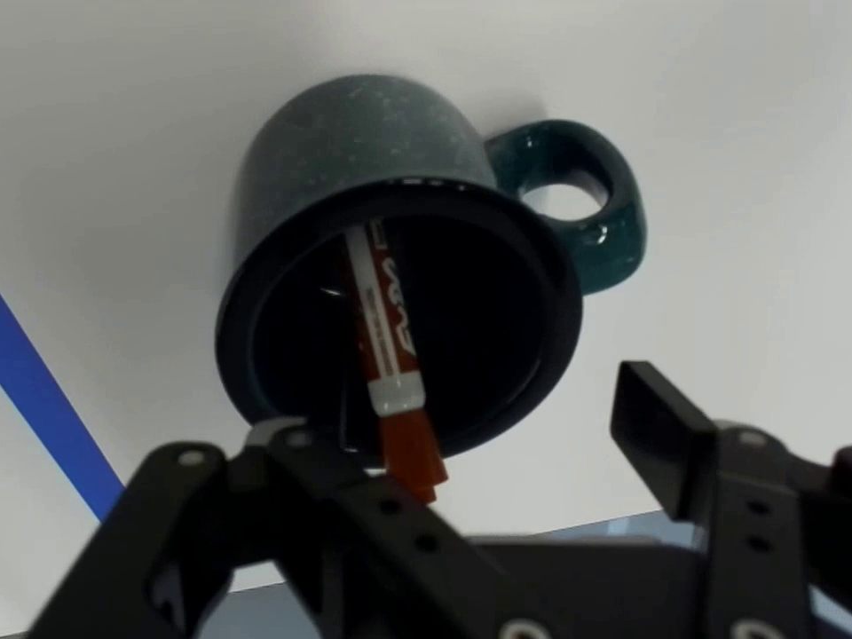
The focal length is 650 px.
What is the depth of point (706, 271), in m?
0.290
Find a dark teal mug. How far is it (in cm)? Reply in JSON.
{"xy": [363, 133], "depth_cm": 17.8}
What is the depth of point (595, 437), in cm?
35.6
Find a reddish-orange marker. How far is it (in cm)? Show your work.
Pixel: (393, 355)
Edges: (364, 371), (416, 358)
Apparent size = sqrt((416 - 364)**2 + (371 - 358)**2) = 54 px
Physical size ~ 1.6 cm
Depth = focal length * physical size / apparent size = 650 * 1.6 / 54 = 19.3 cm
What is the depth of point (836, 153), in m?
0.259
